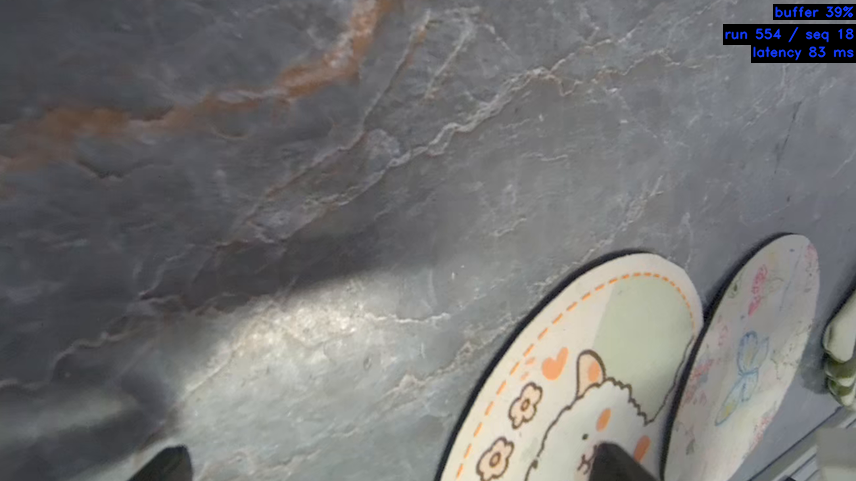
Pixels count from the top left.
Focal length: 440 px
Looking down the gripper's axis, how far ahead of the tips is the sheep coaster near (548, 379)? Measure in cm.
Roughly 6.5 centimeters

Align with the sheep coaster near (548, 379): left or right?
Right

